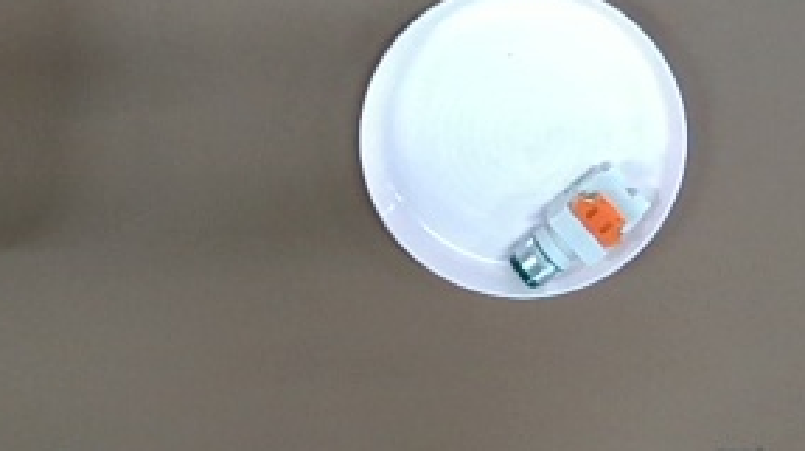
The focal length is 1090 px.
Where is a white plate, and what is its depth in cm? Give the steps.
Position in the image: (514, 88)
Edge pixels: (410, 27), (636, 253)
Apparent span = sqrt((636 - 410)^2 + (253 - 27)^2) = 320 px
True span: about 18.3 cm
Depth = focal length * true span / apparent span = 1090 * 18.3 / 320 = 62.3 cm
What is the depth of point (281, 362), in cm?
66.4
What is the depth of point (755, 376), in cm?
65.2
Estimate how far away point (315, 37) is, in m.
0.626
